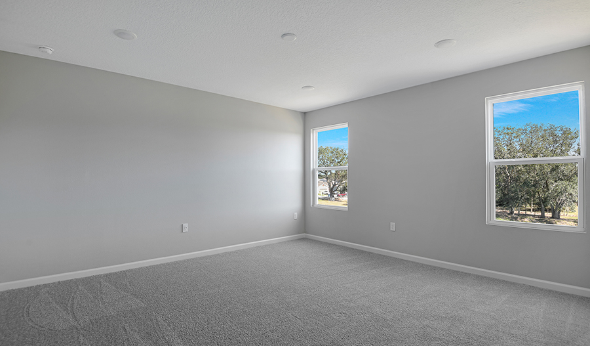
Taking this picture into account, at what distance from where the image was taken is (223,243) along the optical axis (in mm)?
4766

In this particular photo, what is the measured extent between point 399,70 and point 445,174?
4.79ft

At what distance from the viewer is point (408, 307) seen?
271cm

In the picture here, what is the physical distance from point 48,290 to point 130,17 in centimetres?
277

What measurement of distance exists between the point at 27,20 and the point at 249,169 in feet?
10.6

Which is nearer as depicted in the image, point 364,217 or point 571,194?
point 571,194

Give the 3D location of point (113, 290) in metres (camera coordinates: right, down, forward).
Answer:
(-1.85, 1.19, 3.09)

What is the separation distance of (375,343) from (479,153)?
2640 millimetres

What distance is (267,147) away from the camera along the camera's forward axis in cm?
539

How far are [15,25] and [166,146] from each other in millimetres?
1942

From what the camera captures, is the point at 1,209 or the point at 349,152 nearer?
the point at 1,209

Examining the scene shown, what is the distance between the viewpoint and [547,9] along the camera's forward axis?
233 cm

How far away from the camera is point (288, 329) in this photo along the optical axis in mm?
2318

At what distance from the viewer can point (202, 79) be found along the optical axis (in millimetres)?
4031

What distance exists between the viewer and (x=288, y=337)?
2205mm

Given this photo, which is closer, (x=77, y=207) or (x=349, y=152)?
(x=77, y=207)

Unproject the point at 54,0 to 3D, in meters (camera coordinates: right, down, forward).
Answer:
(-1.79, -1.28, 2.26)

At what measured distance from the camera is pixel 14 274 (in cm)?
314

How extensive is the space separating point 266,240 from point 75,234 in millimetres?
2755

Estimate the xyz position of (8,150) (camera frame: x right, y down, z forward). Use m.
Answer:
(-2.96, -0.23, 3.13)

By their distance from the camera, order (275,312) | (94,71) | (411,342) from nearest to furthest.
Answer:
1. (411,342)
2. (275,312)
3. (94,71)

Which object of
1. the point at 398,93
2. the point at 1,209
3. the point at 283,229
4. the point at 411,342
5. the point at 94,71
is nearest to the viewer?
the point at 411,342

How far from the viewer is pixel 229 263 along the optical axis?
4.08m
